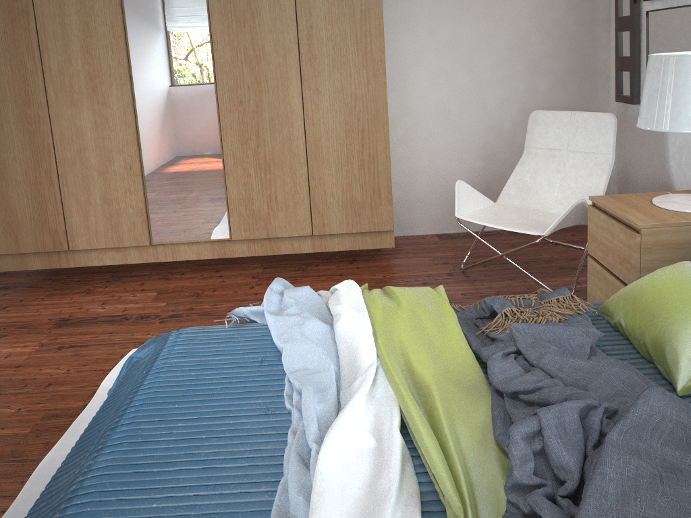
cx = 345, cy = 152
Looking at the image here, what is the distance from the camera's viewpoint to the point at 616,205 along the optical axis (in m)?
2.35

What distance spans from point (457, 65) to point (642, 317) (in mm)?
2231

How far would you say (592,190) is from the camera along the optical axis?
2964 millimetres

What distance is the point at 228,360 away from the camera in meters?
1.75

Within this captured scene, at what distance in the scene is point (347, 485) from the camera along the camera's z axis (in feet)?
3.75

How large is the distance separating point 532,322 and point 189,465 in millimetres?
974

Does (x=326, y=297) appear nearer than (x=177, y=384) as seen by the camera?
No

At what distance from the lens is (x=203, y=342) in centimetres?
188

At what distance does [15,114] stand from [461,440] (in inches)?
110

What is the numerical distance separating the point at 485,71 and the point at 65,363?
272 cm

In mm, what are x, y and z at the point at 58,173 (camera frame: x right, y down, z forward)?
(-1516, 110, 3109)

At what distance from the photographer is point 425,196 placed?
148 inches

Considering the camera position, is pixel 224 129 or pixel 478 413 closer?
pixel 478 413

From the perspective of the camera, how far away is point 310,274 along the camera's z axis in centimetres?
322

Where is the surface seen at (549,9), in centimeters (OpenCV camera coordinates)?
(124, -87, 357)

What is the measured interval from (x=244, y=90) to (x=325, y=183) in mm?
645

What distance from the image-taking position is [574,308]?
1.78 m

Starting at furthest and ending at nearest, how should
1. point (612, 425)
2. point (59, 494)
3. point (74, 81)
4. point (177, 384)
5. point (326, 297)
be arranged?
point (74, 81)
point (326, 297)
point (177, 384)
point (59, 494)
point (612, 425)

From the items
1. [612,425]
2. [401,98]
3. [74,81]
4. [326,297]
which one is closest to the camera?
[612,425]

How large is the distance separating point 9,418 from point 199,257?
128cm

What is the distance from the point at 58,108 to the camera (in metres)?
3.05

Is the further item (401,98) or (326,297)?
(401,98)

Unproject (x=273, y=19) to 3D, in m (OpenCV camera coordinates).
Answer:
(-0.36, -0.67, 2.99)
